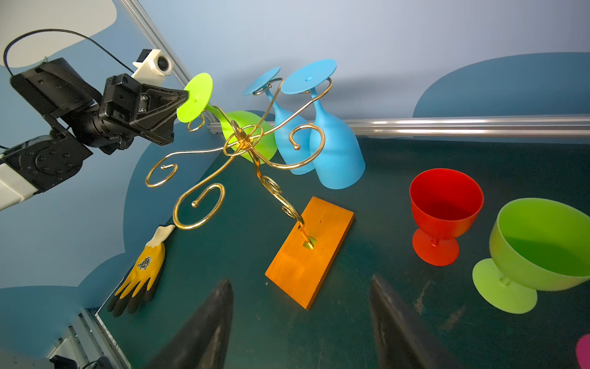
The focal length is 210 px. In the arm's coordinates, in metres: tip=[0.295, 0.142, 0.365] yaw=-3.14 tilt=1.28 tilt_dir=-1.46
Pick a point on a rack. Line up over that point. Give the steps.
Rack: pixel (300, 280)
Going straight down, the gripper lands: below the image
Gap right in the image: about -0.117 m
Gap up in the image: about 0.132 m
Image right, in the arm's axes = (cos(yaw), sin(yaw)) = (cos(-3.14), sin(-3.14)) = (-1.000, -0.002)
Image up, in the arm's axes = (-sin(yaw), cos(yaw)) = (0.002, -1.000)
Move = gap right * image right + gap up * image up = -0.117 * (-1.000, -0.002) + 0.132 * (0.002, -1.000) = (0.117, -0.132) m
Target = tip + move = (0.295, 0.142) + (0.117, -0.132) = (0.412, 0.010) m
Distance to move = sqrt(0.117^2 + (-0.132)^2) = 0.176 m
Lined up to begin with (within 0.02 m)? 0.176 >= 0.02, so no
